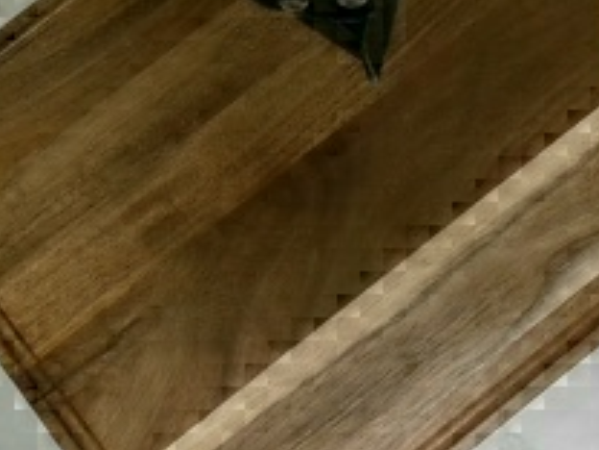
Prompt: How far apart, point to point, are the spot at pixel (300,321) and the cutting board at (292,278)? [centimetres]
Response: 2.2 centimetres

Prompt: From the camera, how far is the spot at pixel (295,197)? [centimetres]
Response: Roughly 44.5 centimetres.

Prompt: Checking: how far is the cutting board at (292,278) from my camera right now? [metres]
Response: Roughly 0.437 metres.

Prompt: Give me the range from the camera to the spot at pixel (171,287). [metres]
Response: Depth: 0.441 metres.

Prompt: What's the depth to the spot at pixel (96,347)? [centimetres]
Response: Estimated at 43.9 centimetres.

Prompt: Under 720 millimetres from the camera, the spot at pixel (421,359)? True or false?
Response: true

